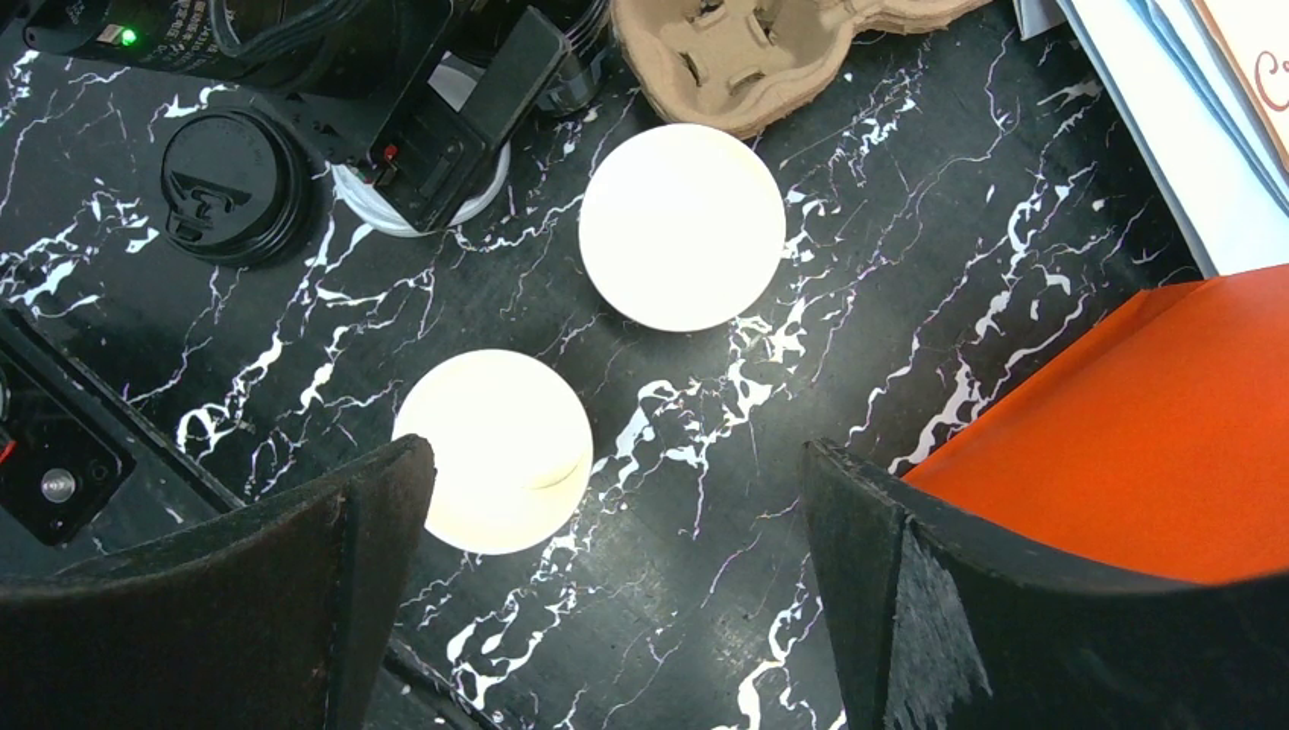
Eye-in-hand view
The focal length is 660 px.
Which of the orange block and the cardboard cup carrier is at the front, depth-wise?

the orange block

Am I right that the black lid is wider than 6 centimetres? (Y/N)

Y

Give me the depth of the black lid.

approximately 36.4 centimetres

